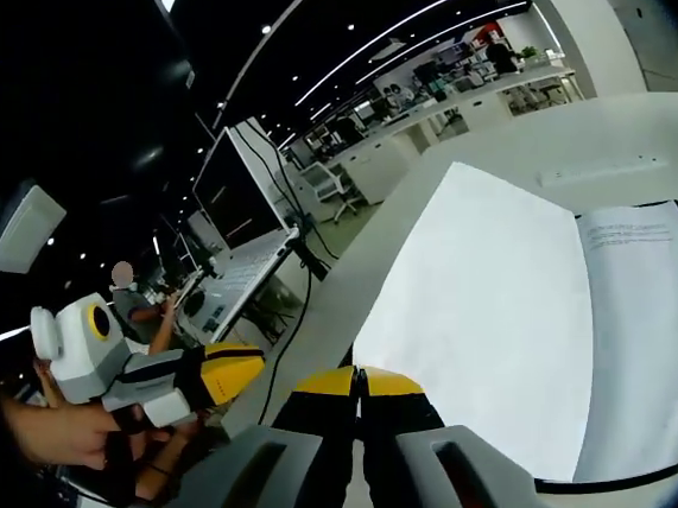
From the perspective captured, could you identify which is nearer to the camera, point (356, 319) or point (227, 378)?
point (227, 378)

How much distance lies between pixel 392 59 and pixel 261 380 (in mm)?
6293

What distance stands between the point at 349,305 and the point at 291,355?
13.3 centimetres

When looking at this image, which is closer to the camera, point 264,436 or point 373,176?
point 264,436

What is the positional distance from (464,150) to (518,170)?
0.332m

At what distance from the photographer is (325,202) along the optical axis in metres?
3.453

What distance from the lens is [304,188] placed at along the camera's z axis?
11.448 ft

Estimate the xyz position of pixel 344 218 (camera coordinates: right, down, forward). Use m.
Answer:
(0.079, -0.476, 3.384)

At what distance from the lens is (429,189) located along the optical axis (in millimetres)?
603

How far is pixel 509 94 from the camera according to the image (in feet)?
8.991

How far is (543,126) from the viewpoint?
47.4cm

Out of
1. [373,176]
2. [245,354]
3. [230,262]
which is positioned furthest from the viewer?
[373,176]

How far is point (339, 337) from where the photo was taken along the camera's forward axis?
0.362 meters

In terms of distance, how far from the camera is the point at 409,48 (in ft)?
13.301

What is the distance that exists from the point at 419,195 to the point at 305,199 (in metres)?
3.175

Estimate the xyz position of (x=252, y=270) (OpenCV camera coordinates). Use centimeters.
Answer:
(-16.3, 2.9, 45.1)

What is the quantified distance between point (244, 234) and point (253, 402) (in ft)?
1.252

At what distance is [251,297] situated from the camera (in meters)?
0.398

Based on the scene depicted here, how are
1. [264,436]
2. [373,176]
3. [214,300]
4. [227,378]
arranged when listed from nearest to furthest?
1. [264,436]
2. [227,378]
3. [214,300]
4. [373,176]

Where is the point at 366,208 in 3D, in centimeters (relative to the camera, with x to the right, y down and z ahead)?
(34.6, -58.7, 316.0)

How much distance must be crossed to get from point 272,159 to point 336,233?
223.3 centimetres

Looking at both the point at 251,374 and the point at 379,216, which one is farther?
the point at 379,216

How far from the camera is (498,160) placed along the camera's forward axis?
1.604 feet
